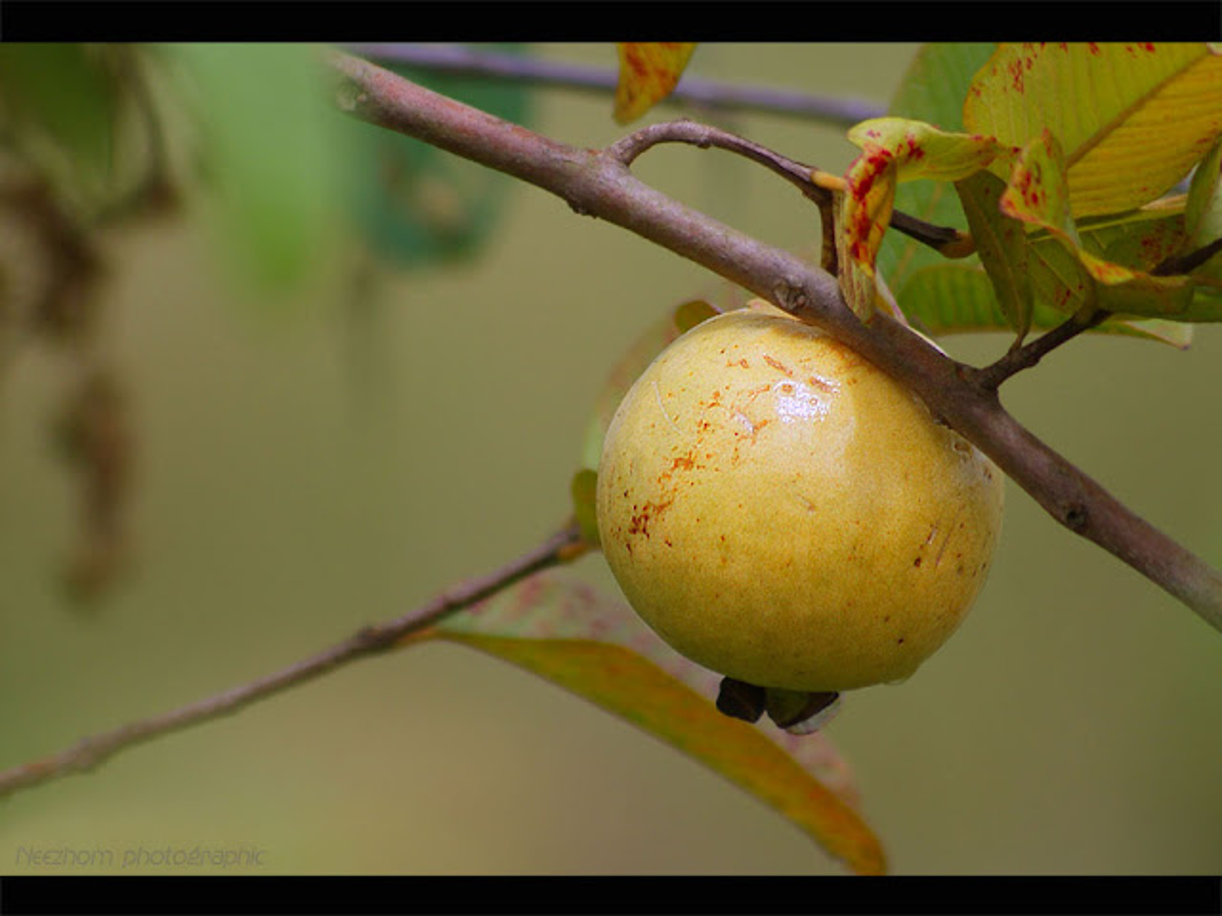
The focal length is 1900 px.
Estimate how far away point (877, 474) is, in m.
0.263
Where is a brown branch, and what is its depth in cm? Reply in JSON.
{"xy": [789, 174], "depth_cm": 26.8}
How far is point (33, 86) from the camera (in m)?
0.235
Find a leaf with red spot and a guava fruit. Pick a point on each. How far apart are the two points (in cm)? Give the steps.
Leaf with red spot: at (669, 705), depth: about 34.2 cm
Guava fruit: at (791, 510), depth: about 26.0 cm
Gap across the image: about 4.0 cm
Depth gap = 34.2 - 26.0 = 8.2 cm
Distance = sqrt(gap across the image^2 + depth gap^2) = sqrt(4.0^2 + 8.2^2) = 9.1 cm
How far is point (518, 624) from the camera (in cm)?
35.1
